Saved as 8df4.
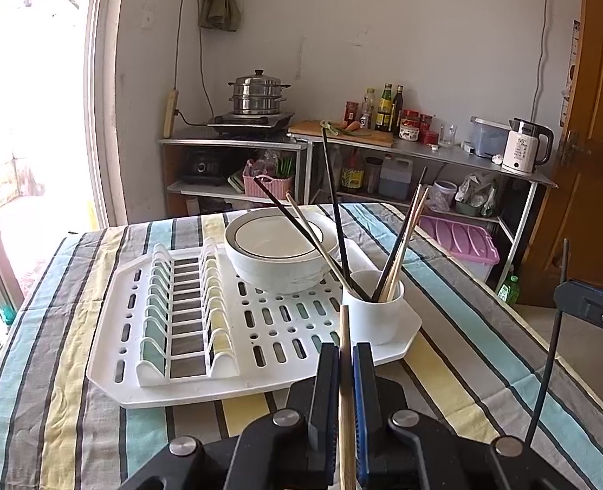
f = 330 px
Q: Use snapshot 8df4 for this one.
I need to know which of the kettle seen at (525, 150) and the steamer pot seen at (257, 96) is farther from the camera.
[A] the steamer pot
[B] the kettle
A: [A]
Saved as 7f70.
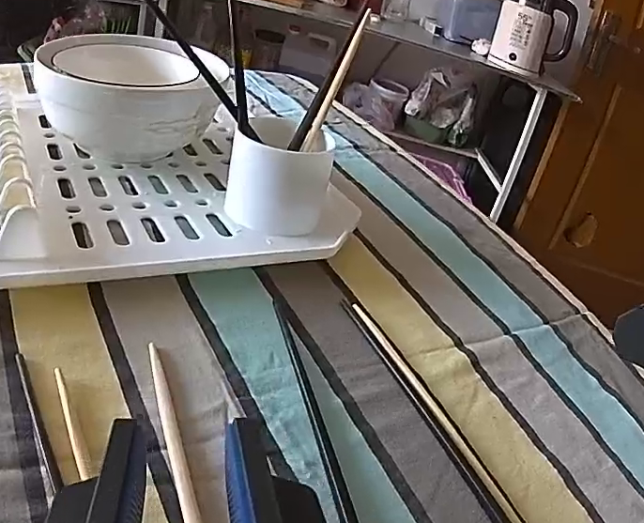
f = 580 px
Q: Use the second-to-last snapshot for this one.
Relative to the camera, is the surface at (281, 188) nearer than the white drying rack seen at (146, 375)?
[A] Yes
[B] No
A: [B]
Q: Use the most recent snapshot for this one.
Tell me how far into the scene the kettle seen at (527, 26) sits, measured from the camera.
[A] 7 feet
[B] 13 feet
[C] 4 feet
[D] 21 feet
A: [C]
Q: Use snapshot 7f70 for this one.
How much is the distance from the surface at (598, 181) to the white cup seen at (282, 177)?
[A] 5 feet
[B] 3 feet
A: [A]
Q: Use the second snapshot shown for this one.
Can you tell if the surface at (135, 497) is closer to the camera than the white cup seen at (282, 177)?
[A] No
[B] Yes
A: [B]
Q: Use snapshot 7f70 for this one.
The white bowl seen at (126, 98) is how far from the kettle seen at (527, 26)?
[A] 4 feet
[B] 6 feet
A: [A]
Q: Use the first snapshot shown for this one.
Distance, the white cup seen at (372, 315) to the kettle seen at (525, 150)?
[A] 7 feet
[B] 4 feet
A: [B]
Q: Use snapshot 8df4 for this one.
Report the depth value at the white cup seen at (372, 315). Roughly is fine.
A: 1 foot
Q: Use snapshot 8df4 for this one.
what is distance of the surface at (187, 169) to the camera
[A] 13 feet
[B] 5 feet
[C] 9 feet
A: [B]
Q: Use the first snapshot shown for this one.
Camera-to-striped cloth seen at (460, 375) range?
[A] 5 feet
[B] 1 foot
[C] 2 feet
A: [B]
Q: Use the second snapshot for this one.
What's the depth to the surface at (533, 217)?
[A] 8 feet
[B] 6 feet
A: [B]
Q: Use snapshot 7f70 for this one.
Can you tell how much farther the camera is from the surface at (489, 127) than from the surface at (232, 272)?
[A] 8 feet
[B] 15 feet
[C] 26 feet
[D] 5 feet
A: [D]
